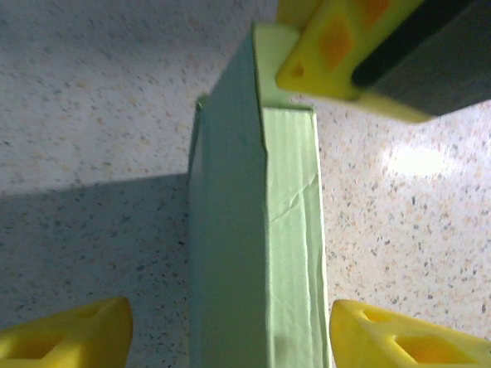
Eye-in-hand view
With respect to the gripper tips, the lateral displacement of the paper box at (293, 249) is 2 centimetres to the right.
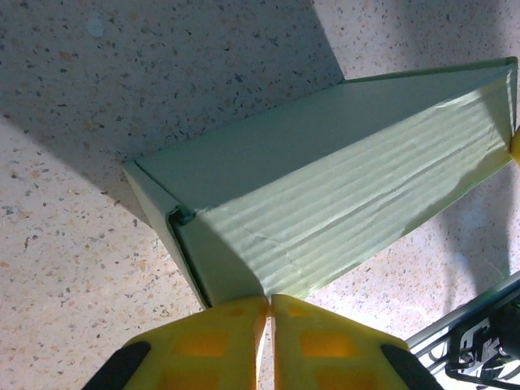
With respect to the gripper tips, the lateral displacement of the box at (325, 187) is 2 centimetres to the right.
